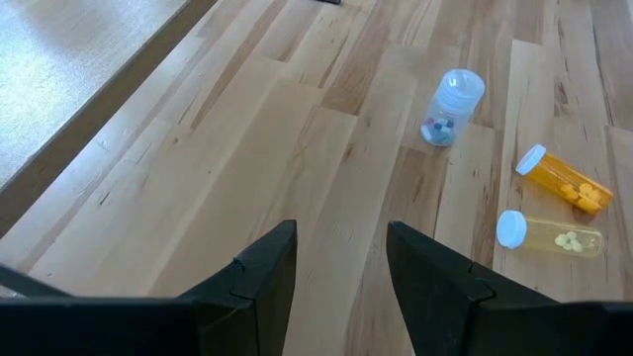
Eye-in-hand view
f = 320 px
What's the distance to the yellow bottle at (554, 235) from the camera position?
23.8 cm.
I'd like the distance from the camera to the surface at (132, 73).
13.0 cm.
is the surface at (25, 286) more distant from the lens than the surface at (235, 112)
No.
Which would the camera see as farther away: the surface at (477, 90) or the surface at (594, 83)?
The surface at (594, 83).
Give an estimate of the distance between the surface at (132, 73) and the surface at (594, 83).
41.2 cm.
